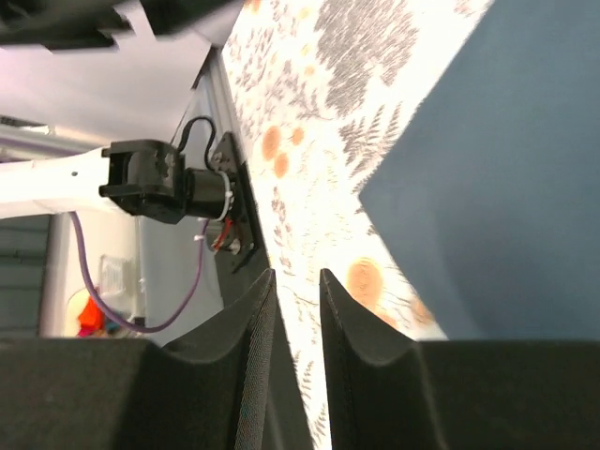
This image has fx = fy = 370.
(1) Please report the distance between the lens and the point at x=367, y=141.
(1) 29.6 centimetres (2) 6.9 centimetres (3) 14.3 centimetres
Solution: 1
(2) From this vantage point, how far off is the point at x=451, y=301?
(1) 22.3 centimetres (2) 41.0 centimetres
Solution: 1
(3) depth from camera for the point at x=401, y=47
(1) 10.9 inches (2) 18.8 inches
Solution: 1
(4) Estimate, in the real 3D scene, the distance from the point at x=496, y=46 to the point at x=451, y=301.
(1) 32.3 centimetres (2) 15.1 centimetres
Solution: 2
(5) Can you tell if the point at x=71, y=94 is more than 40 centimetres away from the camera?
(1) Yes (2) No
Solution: 1
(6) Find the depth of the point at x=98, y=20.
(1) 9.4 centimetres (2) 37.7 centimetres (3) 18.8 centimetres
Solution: 3
